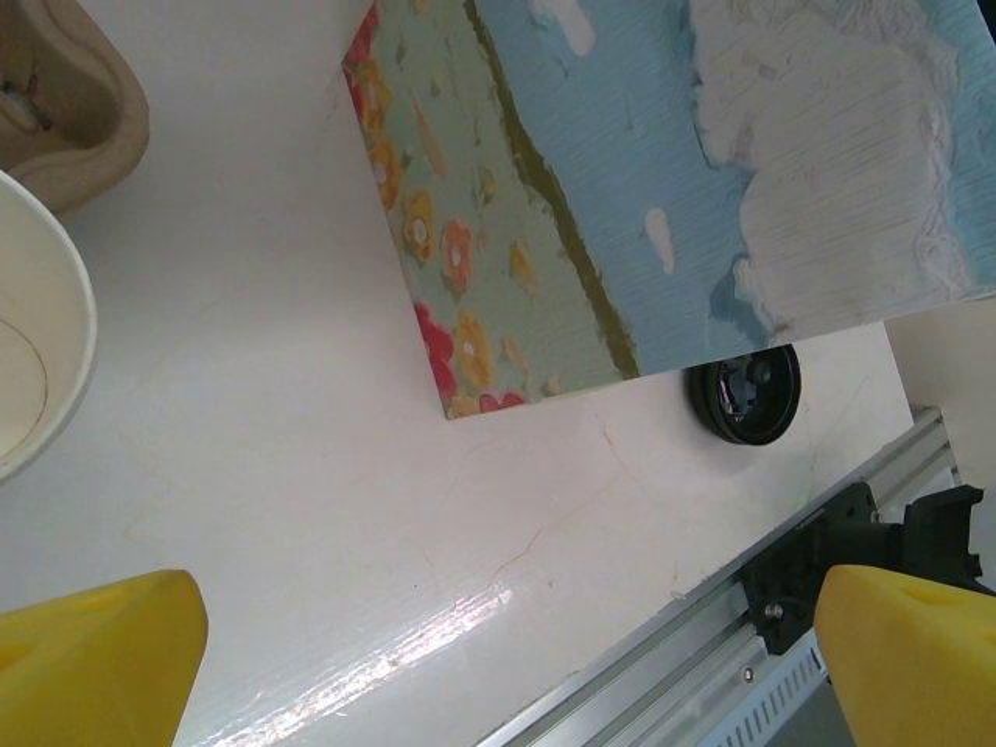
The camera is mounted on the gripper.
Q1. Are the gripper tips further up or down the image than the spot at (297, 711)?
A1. up

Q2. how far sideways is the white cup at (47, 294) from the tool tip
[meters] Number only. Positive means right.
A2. -0.131

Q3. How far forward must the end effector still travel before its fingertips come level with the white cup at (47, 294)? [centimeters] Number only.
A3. 9.5

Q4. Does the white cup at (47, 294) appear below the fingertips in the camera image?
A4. no

